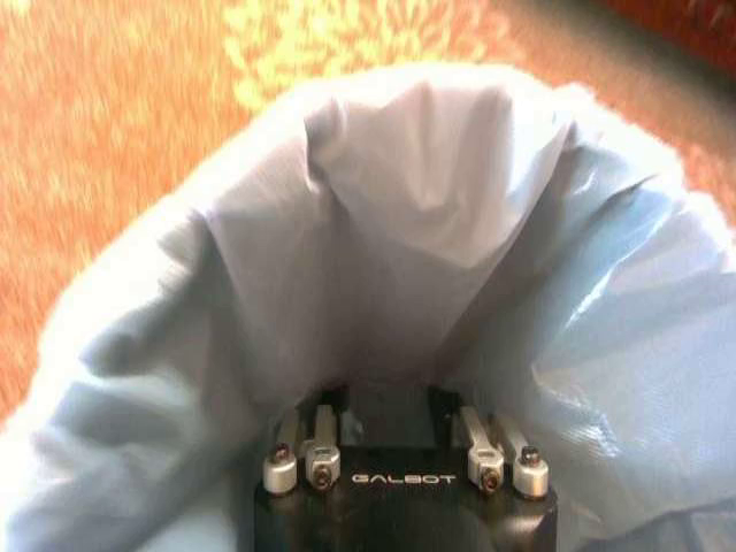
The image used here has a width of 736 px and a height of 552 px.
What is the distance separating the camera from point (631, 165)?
120 mm

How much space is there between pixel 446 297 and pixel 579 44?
658 millimetres

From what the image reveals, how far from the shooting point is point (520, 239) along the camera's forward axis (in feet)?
0.43

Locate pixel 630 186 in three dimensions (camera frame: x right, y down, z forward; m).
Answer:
(0.083, -0.023, 0.121)

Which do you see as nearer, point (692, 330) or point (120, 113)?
point (692, 330)

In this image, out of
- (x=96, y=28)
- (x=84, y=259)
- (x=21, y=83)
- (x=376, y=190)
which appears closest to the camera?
(x=376, y=190)

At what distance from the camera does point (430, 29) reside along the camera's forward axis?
0.54 m

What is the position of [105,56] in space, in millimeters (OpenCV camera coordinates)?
(-276, -173, 382)

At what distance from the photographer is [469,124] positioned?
11.2 cm

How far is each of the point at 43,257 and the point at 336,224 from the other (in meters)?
0.33

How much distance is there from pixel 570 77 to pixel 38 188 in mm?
683

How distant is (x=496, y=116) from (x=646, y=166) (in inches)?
2.05

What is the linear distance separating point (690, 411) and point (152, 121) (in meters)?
0.44

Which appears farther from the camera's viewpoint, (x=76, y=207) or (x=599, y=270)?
(x=76, y=207)

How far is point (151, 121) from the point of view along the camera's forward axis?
0.37m

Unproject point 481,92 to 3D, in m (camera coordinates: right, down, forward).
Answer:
(0.031, -0.041, 0.110)

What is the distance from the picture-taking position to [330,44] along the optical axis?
474 millimetres

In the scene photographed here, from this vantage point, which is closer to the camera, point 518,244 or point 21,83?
point 518,244

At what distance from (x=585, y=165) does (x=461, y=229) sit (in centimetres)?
4.3

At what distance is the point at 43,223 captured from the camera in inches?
12.47

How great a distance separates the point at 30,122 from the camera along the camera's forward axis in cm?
34.1

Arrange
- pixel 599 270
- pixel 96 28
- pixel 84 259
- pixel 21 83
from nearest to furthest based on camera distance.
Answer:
pixel 599 270 → pixel 84 259 → pixel 21 83 → pixel 96 28

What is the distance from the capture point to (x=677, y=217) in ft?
0.39
